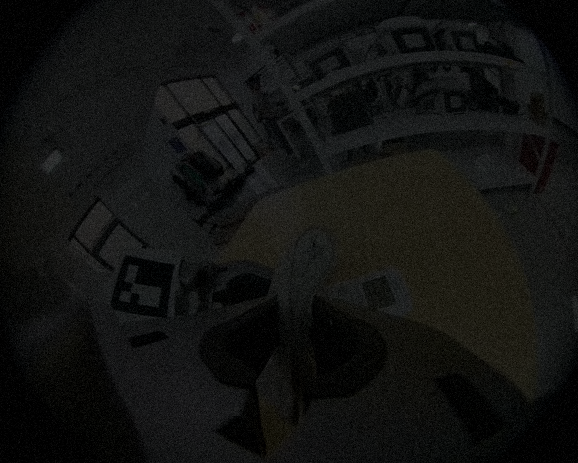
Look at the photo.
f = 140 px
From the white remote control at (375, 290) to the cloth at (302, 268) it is 3.0 in.
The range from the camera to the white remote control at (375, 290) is 4.4 in.
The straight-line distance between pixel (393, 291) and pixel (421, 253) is 2.6 in.
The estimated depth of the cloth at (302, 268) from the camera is 3.9 in.
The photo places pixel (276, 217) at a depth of 14.2 in.
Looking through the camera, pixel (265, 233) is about 13.1 in away.
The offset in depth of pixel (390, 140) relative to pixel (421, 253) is 20.6 in.
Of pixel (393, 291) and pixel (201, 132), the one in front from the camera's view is pixel (393, 291).
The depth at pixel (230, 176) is 149.1 in.
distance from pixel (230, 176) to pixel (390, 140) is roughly 165.4 in
